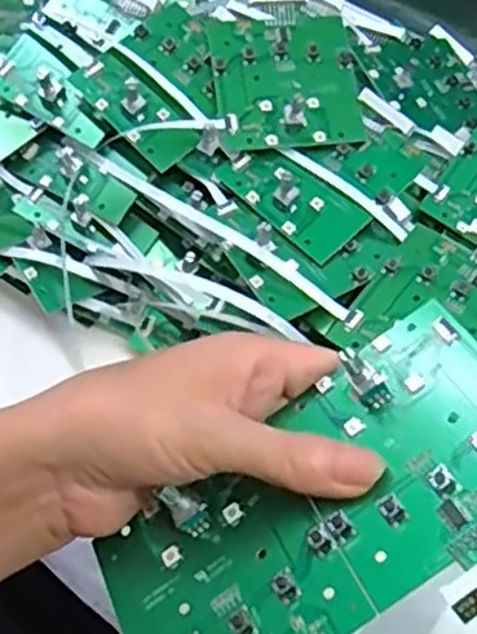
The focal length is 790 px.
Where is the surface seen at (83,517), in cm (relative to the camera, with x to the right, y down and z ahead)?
(-5.2, 6.7, 27.0)

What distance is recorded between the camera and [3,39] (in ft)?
1.511

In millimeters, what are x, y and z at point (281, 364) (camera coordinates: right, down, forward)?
(15, 17, 279)

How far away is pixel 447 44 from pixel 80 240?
27.1 cm

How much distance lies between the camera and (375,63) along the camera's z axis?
0.469 m

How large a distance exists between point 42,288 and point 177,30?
0.527ft

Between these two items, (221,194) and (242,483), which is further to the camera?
(221,194)

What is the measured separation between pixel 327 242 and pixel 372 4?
0.882 feet

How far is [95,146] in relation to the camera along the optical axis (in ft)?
1.405

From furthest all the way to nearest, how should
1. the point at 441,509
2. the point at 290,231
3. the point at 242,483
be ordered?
the point at 290,231 > the point at 242,483 > the point at 441,509

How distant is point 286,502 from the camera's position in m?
0.266

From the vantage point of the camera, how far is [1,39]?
0.460 meters

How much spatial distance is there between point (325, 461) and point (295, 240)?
0.529 ft

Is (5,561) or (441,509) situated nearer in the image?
(441,509)

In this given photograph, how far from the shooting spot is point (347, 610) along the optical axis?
0.237m

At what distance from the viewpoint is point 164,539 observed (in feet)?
0.904

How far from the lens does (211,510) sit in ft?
0.896

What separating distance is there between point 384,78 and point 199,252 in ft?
0.528

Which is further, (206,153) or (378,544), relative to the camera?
(206,153)

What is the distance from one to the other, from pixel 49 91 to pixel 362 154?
0.171m

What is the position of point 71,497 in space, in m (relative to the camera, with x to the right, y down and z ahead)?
(-0.055, 0.060, 0.265)

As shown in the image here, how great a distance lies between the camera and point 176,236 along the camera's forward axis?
424 mm

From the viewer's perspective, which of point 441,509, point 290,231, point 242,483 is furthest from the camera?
point 290,231
